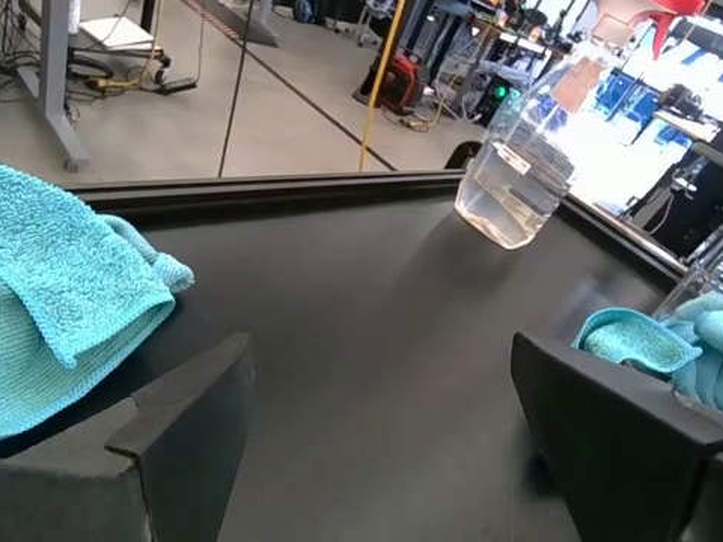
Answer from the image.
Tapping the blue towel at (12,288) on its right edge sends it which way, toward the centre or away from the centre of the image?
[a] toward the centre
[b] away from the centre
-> [b] away from the centre
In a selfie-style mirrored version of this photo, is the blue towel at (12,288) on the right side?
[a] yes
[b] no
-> [a] yes
